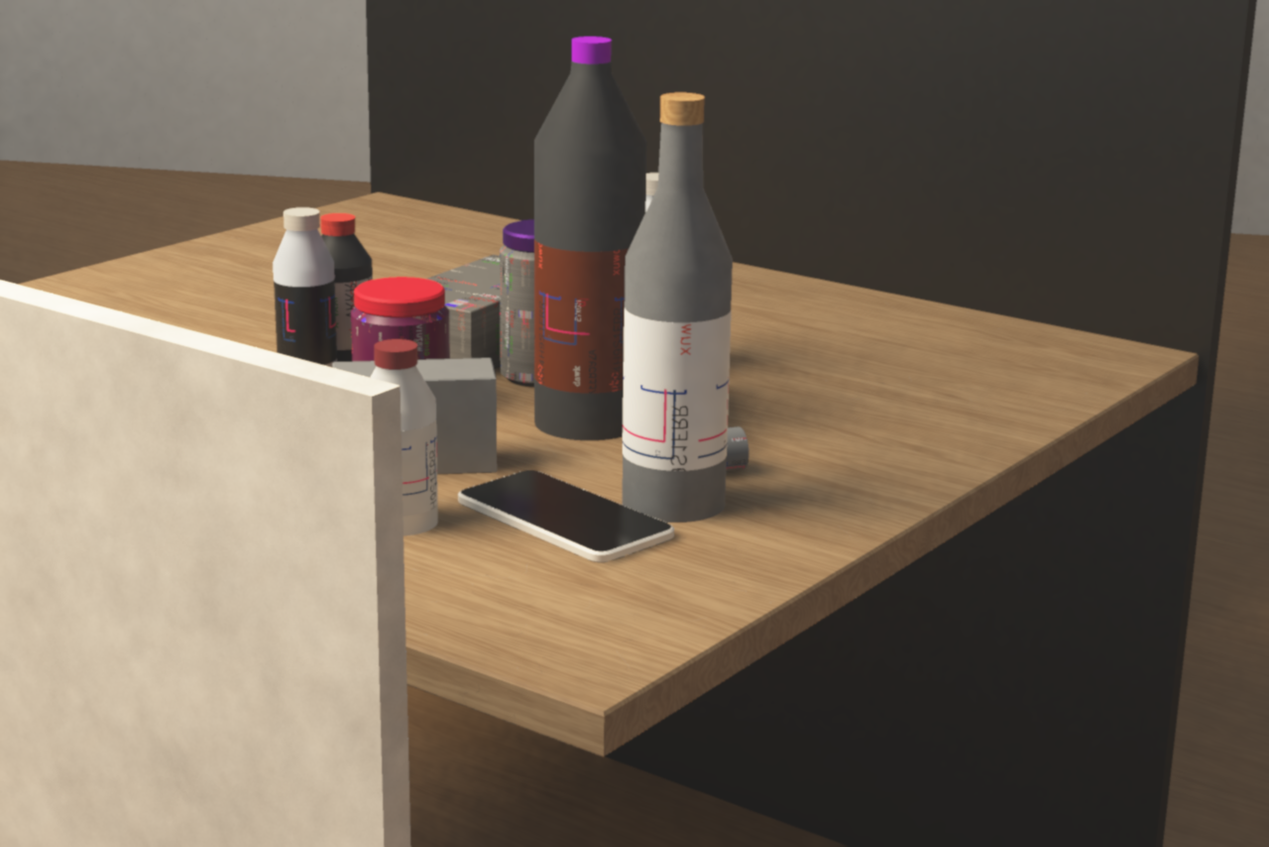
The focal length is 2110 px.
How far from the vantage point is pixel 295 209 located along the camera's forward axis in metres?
1.789

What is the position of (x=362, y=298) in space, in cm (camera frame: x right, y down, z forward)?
(-21.9, -10.1, 170.2)

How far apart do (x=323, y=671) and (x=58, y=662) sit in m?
0.218

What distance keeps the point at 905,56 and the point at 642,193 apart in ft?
1.606

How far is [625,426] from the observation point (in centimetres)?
152.3

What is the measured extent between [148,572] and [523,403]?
66.3cm

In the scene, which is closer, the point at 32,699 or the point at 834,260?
the point at 32,699

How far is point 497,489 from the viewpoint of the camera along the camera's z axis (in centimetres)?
155.4

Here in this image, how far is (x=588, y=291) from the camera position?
64.55 inches

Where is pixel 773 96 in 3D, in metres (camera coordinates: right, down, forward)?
(0.140, -0.329, 2.125)

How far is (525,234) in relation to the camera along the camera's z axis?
1764mm

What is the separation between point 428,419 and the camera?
1472 mm

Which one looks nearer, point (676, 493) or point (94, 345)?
point (94, 345)

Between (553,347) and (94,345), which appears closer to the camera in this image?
(94,345)

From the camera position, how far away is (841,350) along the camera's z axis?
1920 mm

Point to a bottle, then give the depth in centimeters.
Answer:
(584,247), 162.8 centimeters

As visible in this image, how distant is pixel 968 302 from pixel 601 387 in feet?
1.739

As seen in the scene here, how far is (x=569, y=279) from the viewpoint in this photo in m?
1.639
